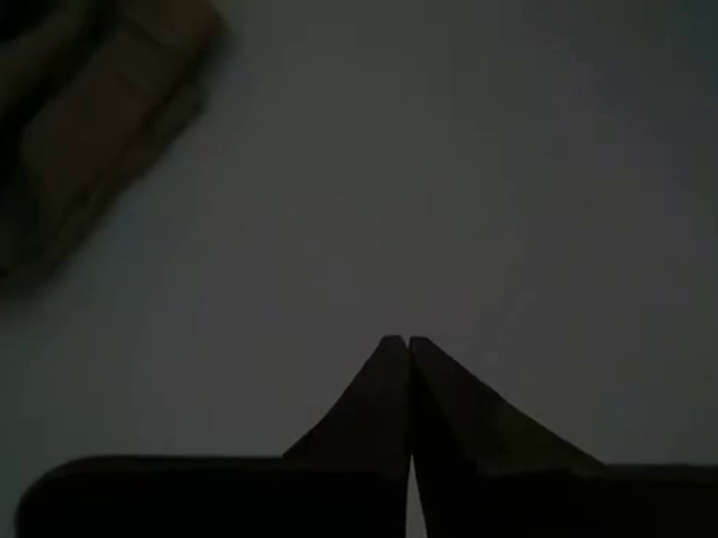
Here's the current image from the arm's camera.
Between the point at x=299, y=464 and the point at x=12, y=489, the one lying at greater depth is the point at x=12, y=489.
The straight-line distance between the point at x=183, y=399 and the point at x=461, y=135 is 0.214 m.
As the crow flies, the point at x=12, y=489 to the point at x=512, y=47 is 0.382 m.
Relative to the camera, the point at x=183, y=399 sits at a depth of 0.273 m.
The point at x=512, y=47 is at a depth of 0.260 m.
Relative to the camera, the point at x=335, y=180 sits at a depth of 0.267 m.
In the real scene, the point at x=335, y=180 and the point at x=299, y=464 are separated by 0.240 m, point to point.
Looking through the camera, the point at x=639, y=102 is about 0.254 m away.
